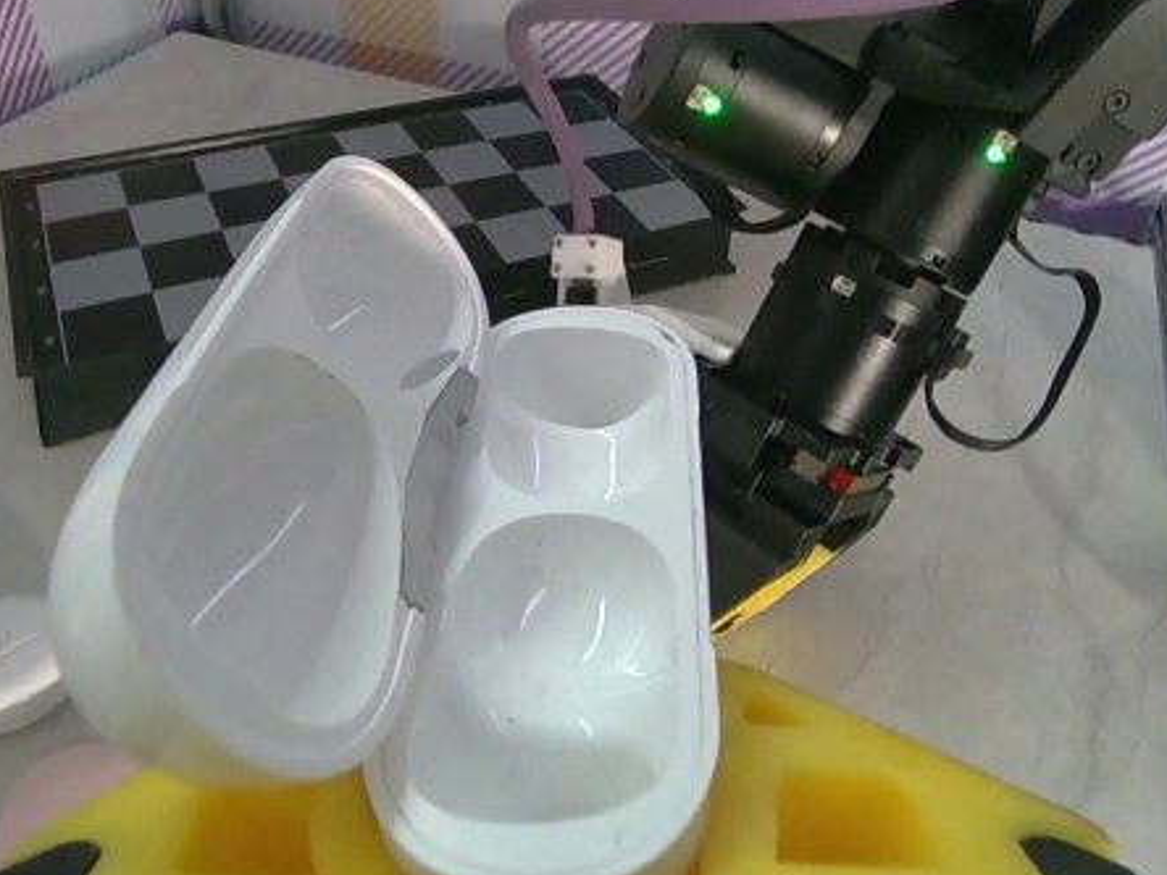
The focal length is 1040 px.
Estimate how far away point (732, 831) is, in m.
0.061
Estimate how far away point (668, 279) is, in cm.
55.0
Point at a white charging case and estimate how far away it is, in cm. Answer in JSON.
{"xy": [385, 534], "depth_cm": 6.9}
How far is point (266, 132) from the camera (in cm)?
59.3
